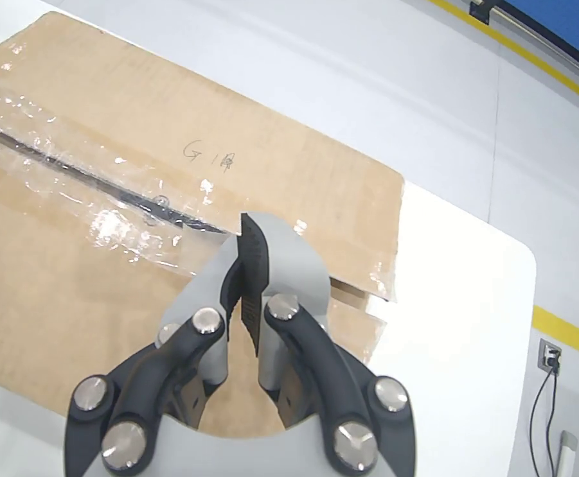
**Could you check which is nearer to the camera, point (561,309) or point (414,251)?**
Point (414,251)

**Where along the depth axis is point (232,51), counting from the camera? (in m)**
~1.23 m

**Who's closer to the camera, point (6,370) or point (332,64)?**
Point (6,370)

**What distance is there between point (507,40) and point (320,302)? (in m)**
~2.47 m

